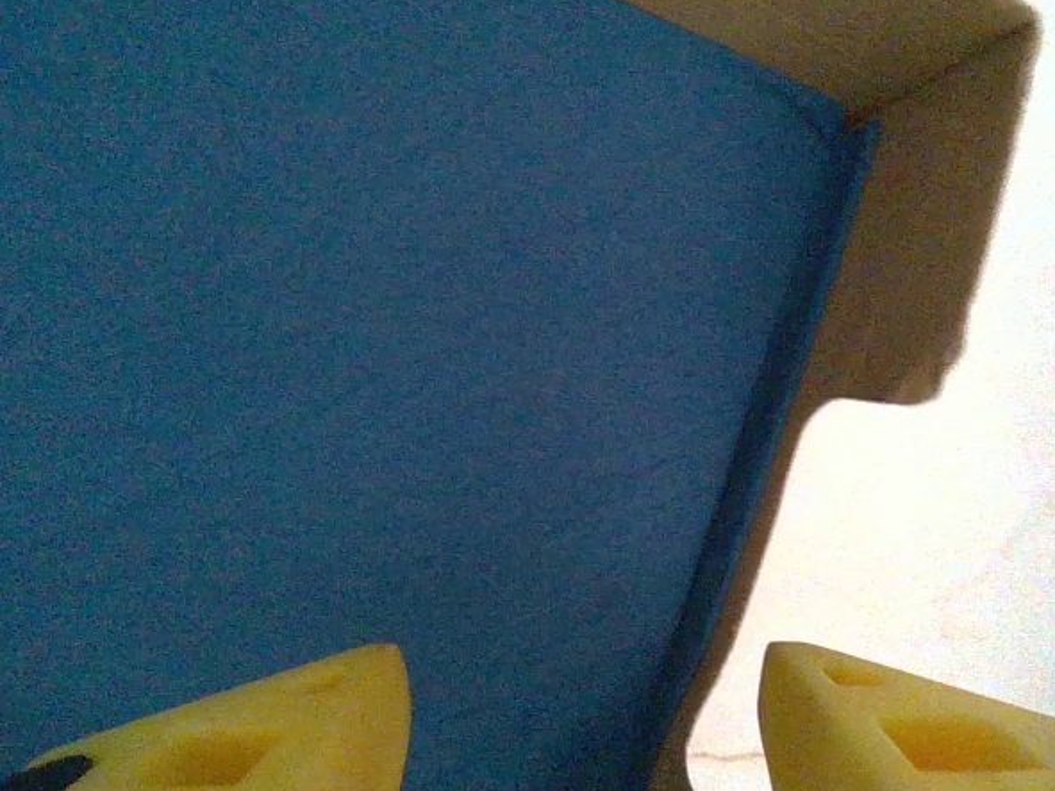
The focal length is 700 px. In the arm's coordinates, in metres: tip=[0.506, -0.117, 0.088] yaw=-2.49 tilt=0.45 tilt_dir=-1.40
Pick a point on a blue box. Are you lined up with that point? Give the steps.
Blue box: pixel (357, 313)
Going straight down, the gripper lands at: (525, 572)
Offset right in the image ≈ -0.032 m
Offset up in the image ≈ 0.054 m
Image right, in the arm's axes = (cos(yaw), sin(yaw)) = (cos(-2.49), sin(-2.49)) = (-0.795, -0.606)
Image up, in the arm's axes = (-sin(yaw), cos(yaw)) = (0.606, -0.795)
Move = offset right * image right + offset up * image up = -0.032 * (-0.795, -0.606) + 0.054 * (0.606, -0.795) = (0.058, -0.024) m
New position = tip + move = (0.506, -0.117) + (0.058, -0.024) = (0.564, -0.141) m
Distance to move = sqrt(0.058^2 + (-0.024)^2) = 0.063 m
Lined up (within 0.02 m)? 0.063 >= 0.02, so no
